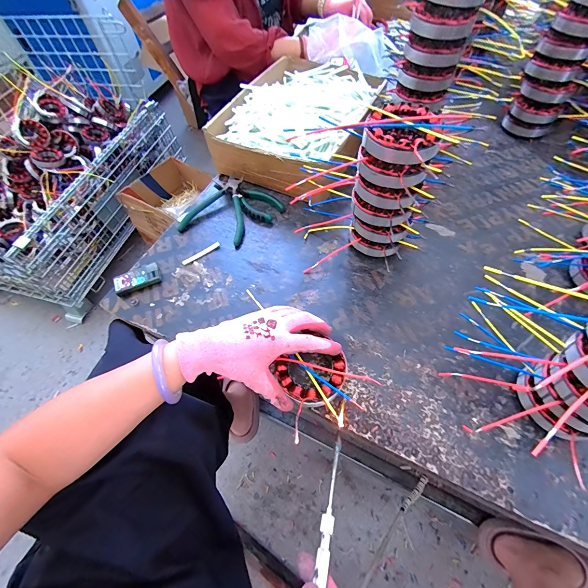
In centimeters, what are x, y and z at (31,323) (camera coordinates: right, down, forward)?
(-97.8, 11.1, 113.7)

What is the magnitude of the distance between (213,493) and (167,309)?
25.9 centimetres

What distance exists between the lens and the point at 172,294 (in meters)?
0.47

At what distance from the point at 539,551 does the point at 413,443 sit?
1.474 ft

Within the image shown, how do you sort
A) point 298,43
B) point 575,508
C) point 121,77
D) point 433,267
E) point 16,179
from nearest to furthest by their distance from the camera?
point 575,508
point 433,267
point 298,43
point 16,179
point 121,77

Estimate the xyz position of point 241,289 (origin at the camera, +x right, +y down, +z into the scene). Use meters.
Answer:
(-0.080, -0.007, 0.468)

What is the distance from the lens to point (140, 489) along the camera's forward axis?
0.35 m

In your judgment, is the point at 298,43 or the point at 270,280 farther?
the point at 298,43

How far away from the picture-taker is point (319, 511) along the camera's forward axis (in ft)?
2.53

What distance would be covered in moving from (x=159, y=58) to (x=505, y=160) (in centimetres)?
104.1

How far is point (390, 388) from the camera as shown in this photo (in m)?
0.38

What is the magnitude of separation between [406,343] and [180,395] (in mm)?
289

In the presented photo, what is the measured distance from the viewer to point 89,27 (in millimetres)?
1158

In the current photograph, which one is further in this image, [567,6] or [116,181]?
[116,181]

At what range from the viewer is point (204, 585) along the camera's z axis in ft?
1.16

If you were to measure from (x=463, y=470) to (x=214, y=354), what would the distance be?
0.30 m

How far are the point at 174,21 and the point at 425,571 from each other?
149.3 cm

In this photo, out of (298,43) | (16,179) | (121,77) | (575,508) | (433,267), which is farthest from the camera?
(121,77)

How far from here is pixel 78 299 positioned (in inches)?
40.55

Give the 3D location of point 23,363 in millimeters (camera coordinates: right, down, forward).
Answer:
(-931, 241, 1051)

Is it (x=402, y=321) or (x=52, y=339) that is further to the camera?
(x=52, y=339)

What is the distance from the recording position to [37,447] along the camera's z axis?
27.8 centimetres

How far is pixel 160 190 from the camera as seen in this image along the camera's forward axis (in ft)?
3.58
